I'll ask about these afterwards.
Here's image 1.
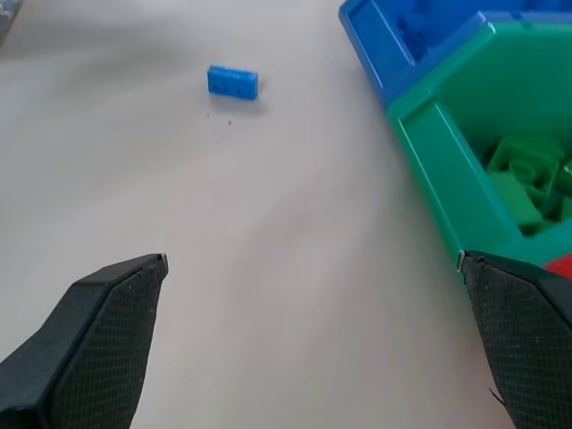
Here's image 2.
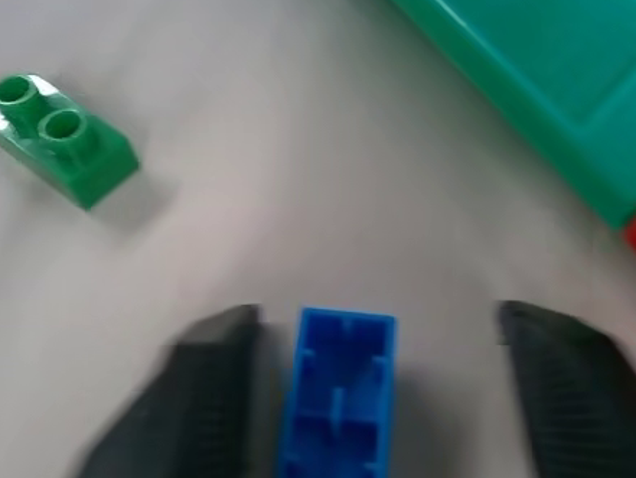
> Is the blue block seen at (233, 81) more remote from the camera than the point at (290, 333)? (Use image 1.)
yes
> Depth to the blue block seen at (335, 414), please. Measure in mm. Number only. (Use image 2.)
86
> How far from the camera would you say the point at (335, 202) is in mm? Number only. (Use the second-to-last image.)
227
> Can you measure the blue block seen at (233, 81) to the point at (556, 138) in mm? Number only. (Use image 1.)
205
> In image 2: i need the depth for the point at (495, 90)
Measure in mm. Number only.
101
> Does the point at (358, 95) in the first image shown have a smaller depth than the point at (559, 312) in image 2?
no
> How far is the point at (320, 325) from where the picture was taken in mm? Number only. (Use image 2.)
94
